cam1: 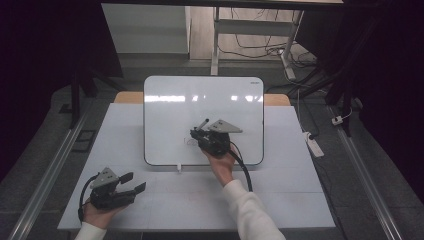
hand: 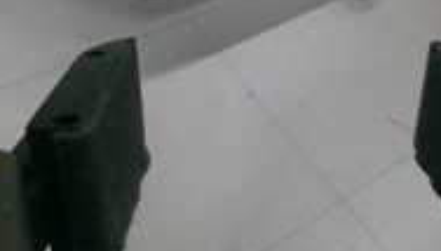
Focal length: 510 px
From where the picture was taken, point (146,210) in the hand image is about 154 mm away.
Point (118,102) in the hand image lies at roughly 94 mm from the camera.
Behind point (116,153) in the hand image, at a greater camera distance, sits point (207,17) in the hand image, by 112 mm.
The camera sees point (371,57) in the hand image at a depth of 202 mm.
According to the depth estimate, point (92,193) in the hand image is 81 mm from the camera.
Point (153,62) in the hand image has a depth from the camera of 187 mm.
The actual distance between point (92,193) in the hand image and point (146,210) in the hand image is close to 74 mm.
